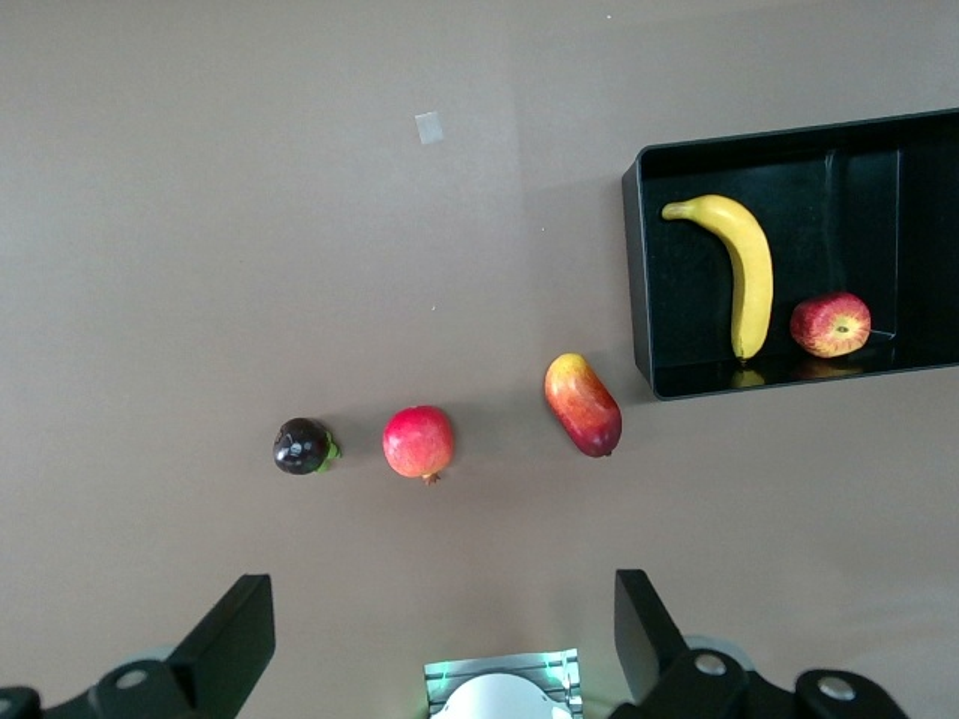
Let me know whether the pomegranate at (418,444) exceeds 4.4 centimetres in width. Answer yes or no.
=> yes
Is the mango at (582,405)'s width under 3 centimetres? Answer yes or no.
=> no
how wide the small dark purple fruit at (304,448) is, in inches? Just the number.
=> 2.7
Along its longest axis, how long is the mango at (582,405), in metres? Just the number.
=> 0.115
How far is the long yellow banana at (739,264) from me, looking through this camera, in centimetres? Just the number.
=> 61.3
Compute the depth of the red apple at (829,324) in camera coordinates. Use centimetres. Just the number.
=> 59.5
